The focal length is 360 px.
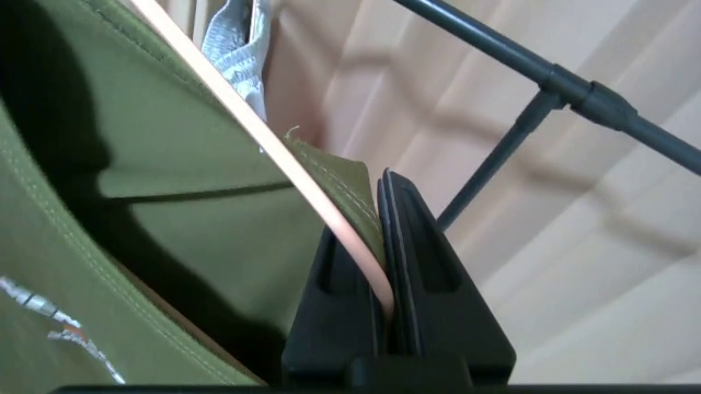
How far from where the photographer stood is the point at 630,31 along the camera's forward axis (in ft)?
1.430

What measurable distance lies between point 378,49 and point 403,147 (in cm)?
18.3

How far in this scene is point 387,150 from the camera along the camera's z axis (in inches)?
27.04

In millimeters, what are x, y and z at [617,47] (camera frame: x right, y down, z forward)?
(339, -191, 450)

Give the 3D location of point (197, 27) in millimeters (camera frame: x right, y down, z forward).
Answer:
(-295, -331, 690)

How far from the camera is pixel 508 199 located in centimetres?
65.3

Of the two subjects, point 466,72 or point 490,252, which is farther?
point 490,252

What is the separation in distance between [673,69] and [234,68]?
1.762 feet

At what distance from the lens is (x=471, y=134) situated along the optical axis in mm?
603

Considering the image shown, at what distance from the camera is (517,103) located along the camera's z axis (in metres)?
0.544

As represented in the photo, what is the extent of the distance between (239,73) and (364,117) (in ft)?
1.001

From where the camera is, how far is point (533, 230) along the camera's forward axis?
2.231 ft

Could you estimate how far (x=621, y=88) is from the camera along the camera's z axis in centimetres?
48.4

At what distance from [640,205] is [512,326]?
432 mm

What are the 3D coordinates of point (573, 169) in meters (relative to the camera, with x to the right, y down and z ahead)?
(0.364, -0.048, 0.581)

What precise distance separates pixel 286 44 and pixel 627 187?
60.4 cm

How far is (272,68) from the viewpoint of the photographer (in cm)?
63.6

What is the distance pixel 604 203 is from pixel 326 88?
1.686ft

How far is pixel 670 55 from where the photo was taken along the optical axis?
44.0 cm

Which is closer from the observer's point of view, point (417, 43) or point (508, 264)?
point (417, 43)
